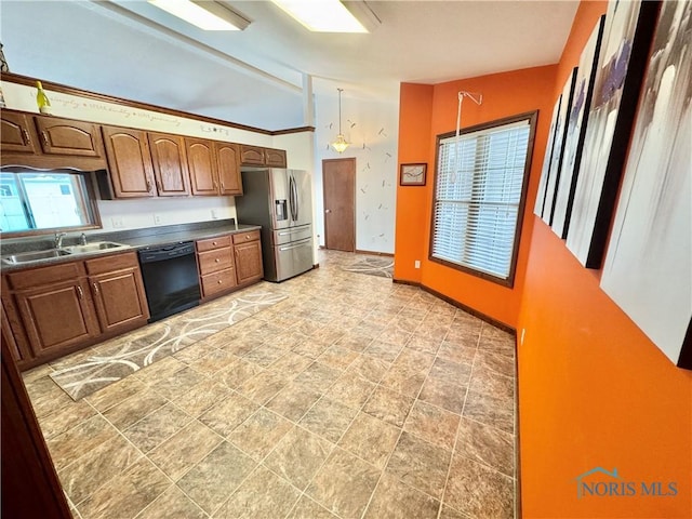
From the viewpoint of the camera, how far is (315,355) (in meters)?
2.47

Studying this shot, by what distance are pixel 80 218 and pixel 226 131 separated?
2.25 m

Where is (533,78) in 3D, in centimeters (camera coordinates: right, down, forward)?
(171, -165, 241)

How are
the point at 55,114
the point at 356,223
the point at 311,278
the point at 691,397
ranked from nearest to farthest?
the point at 691,397
the point at 55,114
the point at 311,278
the point at 356,223

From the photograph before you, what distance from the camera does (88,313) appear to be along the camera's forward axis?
2.53 m

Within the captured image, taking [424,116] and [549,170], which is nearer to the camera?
[549,170]

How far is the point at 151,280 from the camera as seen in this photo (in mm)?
2971

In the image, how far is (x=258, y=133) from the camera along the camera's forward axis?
15.2ft

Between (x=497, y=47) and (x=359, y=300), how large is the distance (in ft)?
9.69

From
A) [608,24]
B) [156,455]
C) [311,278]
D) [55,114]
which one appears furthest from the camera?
[311,278]

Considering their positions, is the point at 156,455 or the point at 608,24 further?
the point at 156,455

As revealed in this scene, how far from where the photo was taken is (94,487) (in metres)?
1.39

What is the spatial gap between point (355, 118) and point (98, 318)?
17.5 ft

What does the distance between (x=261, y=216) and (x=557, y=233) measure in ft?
12.5

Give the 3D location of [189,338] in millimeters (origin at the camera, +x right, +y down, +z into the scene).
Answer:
(-1621, 825, 2748)

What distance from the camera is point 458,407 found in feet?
6.13

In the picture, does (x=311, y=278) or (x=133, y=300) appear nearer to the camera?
(x=133, y=300)

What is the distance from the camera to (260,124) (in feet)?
21.5

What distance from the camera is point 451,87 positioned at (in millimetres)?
3133

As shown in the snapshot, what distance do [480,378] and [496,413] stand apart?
0.35 m

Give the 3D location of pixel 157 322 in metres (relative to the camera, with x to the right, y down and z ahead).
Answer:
(-2.19, 0.73, 3.07)

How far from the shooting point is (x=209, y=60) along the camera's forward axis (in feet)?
12.8

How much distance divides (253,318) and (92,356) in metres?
1.46
